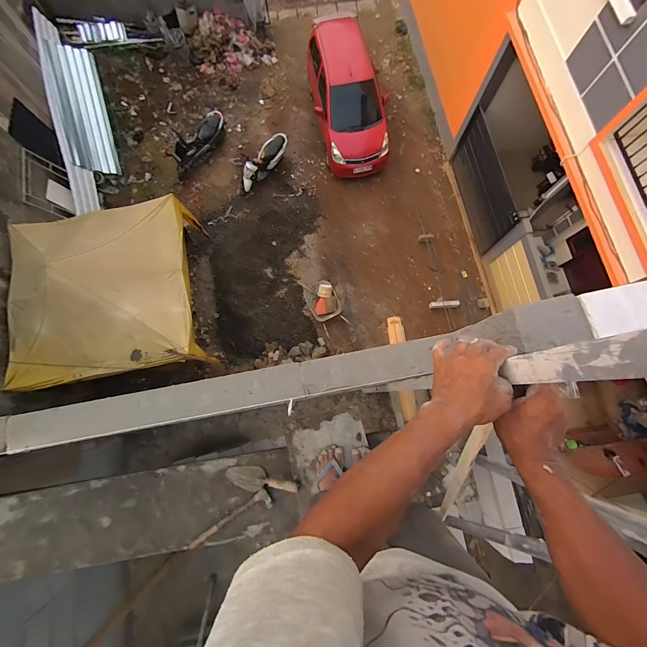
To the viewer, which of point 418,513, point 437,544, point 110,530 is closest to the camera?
point 437,544

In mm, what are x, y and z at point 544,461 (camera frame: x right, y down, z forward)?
(265, 166, 374)

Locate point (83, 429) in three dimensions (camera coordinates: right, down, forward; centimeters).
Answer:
(-45.4, 20.1, 59.0)

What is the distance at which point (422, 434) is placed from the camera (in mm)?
351

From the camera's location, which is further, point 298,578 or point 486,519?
point 486,519

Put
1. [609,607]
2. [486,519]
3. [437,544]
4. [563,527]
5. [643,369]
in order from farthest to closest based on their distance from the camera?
[486,519]
[437,544]
[563,527]
[609,607]
[643,369]

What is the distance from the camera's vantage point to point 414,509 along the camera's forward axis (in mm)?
786

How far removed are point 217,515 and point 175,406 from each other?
86.3cm

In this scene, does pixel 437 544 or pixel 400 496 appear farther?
pixel 437 544

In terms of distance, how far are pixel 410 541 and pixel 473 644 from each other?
481 mm

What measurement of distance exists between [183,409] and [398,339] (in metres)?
1.00

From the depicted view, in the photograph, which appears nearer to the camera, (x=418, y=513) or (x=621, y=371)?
(x=621, y=371)

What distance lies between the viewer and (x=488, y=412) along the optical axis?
360 mm

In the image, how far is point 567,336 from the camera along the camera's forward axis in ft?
1.50

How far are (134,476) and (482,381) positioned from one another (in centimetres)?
138.1

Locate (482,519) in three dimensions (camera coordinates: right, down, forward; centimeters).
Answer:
(77.1, 95.1, 151.7)

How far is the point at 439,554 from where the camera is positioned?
2.076 feet

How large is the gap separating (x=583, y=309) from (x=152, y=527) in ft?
5.23

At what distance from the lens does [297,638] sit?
20.2 cm

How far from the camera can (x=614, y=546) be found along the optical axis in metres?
0.31

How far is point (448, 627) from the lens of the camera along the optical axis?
269mm

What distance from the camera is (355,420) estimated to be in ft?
4.05

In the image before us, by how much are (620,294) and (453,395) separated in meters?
0.33
